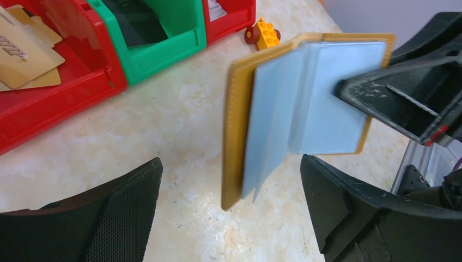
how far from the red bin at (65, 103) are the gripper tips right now About 16.1 centimetres.
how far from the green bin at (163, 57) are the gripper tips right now About 17.5 centimetres.
